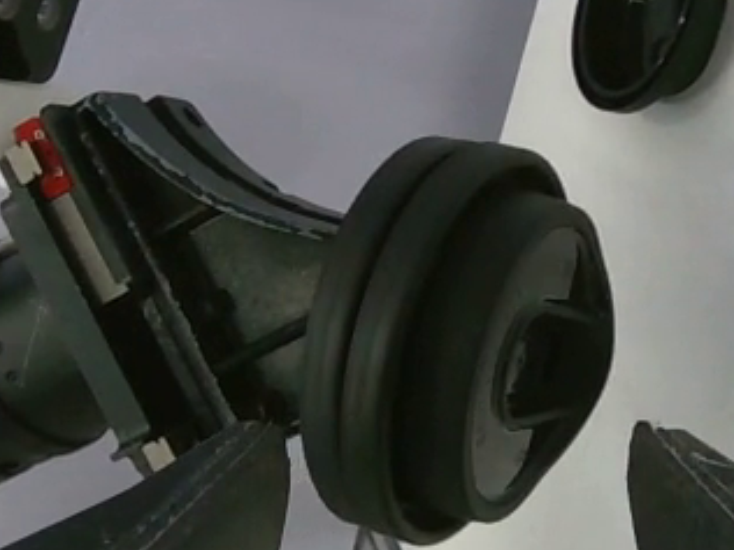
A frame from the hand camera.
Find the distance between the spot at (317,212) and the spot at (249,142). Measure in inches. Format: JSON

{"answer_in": 12.0}

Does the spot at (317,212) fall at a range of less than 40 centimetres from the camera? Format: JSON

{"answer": true}

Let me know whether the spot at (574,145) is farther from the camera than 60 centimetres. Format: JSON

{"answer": false}

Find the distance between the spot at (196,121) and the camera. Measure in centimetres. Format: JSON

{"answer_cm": 27.9}

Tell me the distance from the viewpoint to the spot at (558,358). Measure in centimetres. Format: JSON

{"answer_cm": 19.9}

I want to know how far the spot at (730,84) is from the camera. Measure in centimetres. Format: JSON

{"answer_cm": 33.7}

